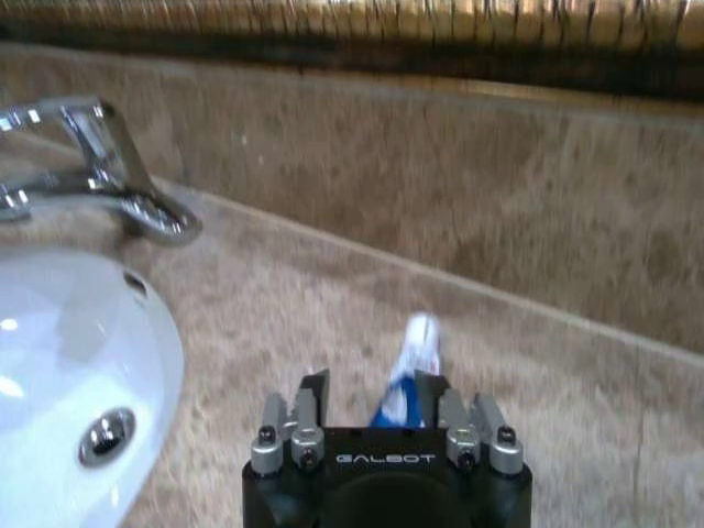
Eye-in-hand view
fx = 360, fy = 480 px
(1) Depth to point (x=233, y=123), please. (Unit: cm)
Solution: 39.4 centimetres
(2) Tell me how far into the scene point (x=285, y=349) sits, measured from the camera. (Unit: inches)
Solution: 11.6 inches
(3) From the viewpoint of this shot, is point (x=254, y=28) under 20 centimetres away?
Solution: No
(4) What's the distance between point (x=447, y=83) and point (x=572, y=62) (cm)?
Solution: 8.1 centimetres
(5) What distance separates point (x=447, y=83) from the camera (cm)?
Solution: 26.7 centimetres
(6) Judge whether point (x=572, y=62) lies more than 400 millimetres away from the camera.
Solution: No
